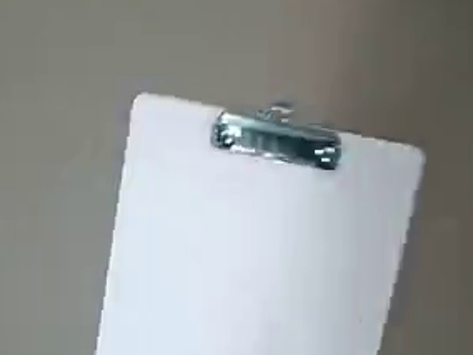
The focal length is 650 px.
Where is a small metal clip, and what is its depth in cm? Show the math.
Pixel: (265, 134)
Edge pixels: (217, 119), (340, 143)
Size in the image = sqrt((340 - 217)^2 + (143 - 119)^2) = 125 px
Physical size ≈ 9.3 cm
Depth = focal length * physical size / size in the image = 650 * 9.3 / 125 = 48.4 cm
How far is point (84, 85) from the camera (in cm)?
47.9
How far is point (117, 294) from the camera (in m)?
0.51
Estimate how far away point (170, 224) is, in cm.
49.6
